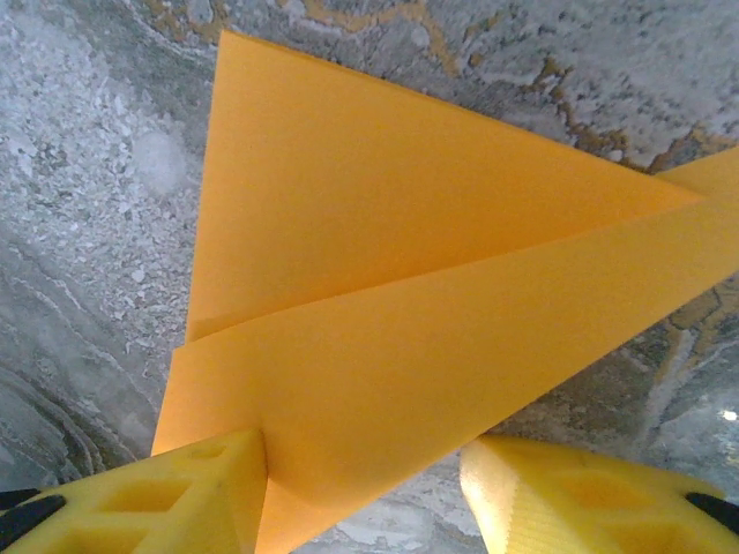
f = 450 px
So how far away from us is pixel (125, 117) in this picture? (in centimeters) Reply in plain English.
The distance from the camera to pixel (125, 117) is 8.5 cm.
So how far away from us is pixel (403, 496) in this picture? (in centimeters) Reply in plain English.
The distance from the camera to pixel (403, 496) is 10.0 cm.
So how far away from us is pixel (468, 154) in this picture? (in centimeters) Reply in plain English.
The distance from the camera to pixel (468, 154) is 6.7 cm.
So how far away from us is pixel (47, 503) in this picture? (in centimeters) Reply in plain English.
The distance from the camera to pixel (47, 503) is 6.3 cm.
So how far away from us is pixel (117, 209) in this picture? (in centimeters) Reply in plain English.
The distance from the camera to pixel (117, 209) is 9.4 cm.
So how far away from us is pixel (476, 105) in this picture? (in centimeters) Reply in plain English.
The distance from the camera to pixel (476, 105) is 6.7 cm.
